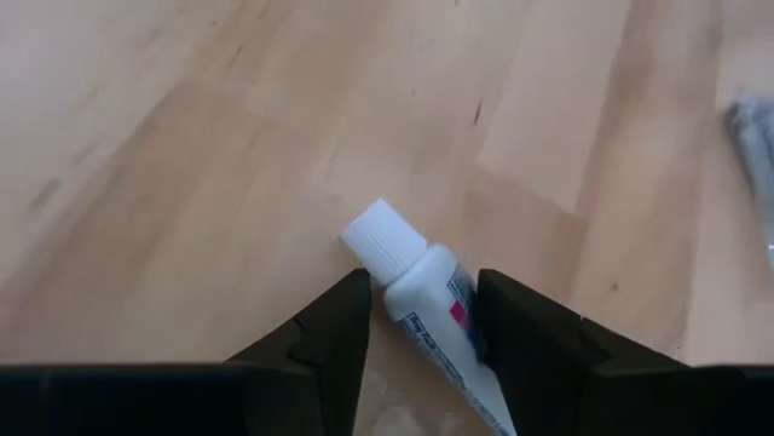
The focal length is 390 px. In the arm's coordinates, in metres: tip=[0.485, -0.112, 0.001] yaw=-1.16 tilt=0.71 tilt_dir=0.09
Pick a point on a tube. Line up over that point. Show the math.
Tube: at (427, 304)
Spot straight below the gripper: (426, 290)
Gap right in the picture ≈ -0.006 m
Gap up in the picture ≈ -0.006 m
Picture right, in the arm's axes = (cos(yaw), sin(yaw)) = (cos(-1.16), sin(-1.16)) = (0.399, -0.917)
Picture up, in the arm's axes = (-sin(yaw), cos(yaw)) = (0.917, 0.399)
Move = gap right × picture right + gap up × picture up = -0.006 × (0.399, -0.917) + (-0.006) × (0.917, 0.399) = (-0.008, 0.003) m
New position = tip + move = (0.485, -0.112) + (-0.008, 0.003) = (0.477, -0.109) m
Length of the move = √((-0.008)² + 0.003²) = 0.009 m
Lined up to begin with (within 0.02 m)? 0.009 < 0.02, so yes
